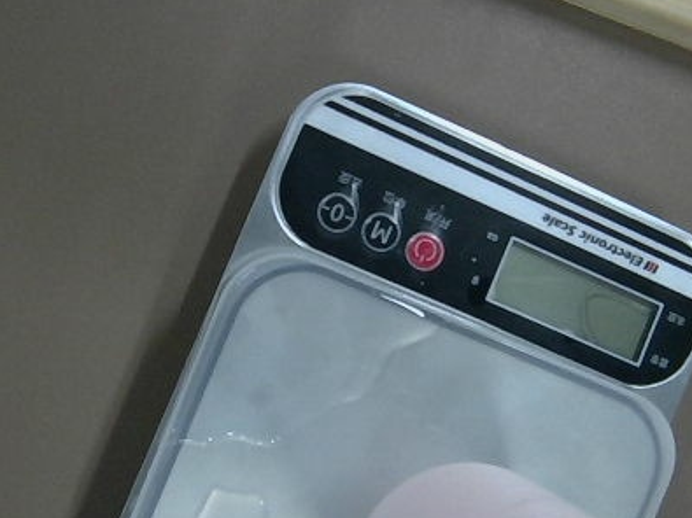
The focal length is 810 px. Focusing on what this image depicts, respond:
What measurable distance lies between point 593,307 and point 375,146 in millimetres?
84

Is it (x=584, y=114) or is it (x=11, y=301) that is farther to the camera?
(x=584, y=114)

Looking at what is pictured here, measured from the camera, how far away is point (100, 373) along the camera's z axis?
25.3 cm

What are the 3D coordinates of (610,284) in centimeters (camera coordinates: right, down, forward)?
(8.2, 0.8, 25.8)

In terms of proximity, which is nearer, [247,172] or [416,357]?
[416,357]

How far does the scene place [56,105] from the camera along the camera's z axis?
0.249 metres

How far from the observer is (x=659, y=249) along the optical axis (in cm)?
26.0

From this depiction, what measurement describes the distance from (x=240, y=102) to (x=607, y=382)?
140 mm

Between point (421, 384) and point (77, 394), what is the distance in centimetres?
10.8

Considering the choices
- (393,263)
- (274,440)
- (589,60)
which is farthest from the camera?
(589,60)

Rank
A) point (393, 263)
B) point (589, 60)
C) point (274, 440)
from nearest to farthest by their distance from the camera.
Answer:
point (274, 440), point (393, 263), point (589, 60)

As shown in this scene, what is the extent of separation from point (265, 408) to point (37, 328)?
0.080 metres

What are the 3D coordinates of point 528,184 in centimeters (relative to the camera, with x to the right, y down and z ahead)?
(5.5, -2.3, 25.3)

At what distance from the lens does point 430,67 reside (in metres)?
0.269

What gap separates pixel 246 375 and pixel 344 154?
0.071m

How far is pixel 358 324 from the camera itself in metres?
0.228

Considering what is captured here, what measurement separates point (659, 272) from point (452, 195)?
2.79 inches

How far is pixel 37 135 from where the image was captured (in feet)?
0.815

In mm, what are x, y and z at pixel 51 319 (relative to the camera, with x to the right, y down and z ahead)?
(-92, 19, 250)

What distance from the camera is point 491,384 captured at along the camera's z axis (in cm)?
23.5

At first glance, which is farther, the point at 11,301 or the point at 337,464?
the point at 11,301

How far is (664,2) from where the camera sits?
26.4cm

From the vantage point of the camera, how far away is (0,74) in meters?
0.246
